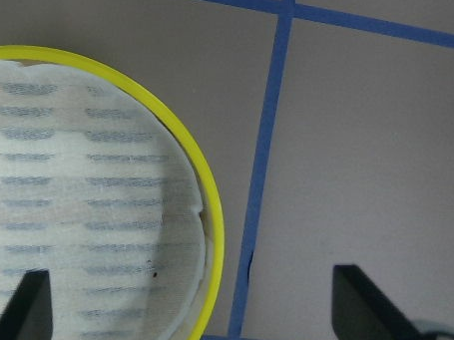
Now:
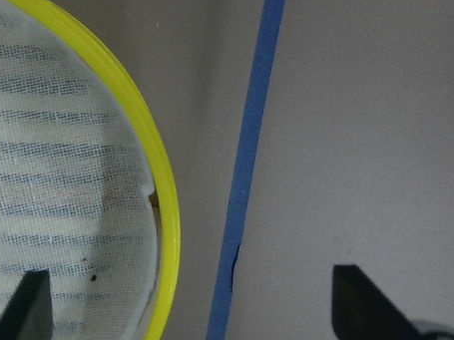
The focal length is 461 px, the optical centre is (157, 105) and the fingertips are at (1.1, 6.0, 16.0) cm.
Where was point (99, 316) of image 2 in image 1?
[158, 303]
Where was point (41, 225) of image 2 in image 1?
[118, 237]
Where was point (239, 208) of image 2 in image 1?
[253, 222]
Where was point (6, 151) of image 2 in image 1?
[95, 183]
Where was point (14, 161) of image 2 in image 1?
[100, 190]
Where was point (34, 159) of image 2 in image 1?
[114, 188]
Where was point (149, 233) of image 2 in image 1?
[197, 239]
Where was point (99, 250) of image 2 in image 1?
[159, 254]
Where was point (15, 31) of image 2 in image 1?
[105, 99]
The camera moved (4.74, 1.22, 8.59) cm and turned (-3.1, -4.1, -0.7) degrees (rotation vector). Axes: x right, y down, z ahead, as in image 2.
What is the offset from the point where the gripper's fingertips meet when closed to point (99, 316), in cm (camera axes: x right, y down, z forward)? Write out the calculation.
Match in image 1: (158, 303)
Lens distortion: small
With the camera's turn undone = (158, 303) rotated by (3.1, 4.1, 0.7) degrees = (188, 275)
Shift in x = 188 − 99 = 89 px
Pixels from centre = 188 − 157 = 31 px
Depth = (focal length × move right − pixels from centre × move ahead) / shift = (461 × 4.74 − 31 × 8.59) / 89 = (2185.14 − 266.29) / 89 = 1918.85 / 89 = 21.6 cm
Right of the camera = (x − centre x) × depth / focal length = (99 − 157) × 21.6 / 461 = -2.7 cm
Down from the camera = (y − centre y) × depth / focal length = (316 − 105) × 21.6 / 461 = 9.9 cm
From the fingertips = (right, down, depth) − fingertips = (-2.7, 9.9, 21.6) − (1.1, 6.0, 16.0) = (-3.8, 3.9, 5.6) cm
Between the fingers? no
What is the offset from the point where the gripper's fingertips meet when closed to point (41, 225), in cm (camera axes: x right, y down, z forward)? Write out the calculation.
Match in image 1: (118, 237)
Lens distortion: small
With the camera's turn undone = (118, 237) rotated by (3.1, 4.1, 0.7) degrees = (150, 210)
Shift in x = 150 − 41 = 109 px
Pixels from centre = 150 − 157 = -7 px
Depth = (focal length × move right − pixels from centre × move ahead) / shift = (461 × 4.74 − (-7) × 8.59) / 109 = (2185.14 − (-60.13)) / 109 = 2245.27 / 109 = 20.6 cm
Right of the camera = (x − centre x) × depth / focal length = (41 − 157) × 20.6 / 461 = -5.2 cm
Down from the camera = (y − centre y) × depth / focal length = (225 − 105) × 20.6 / 461 = 5.4 cm
From the fingertips = (right, down, depth) − fingertips = (-5.2, 5.4, 20.6) − (1.1, 6.0, 16.0) = (-6.3, -0.6, 4.6) cm
Between the fingers? no
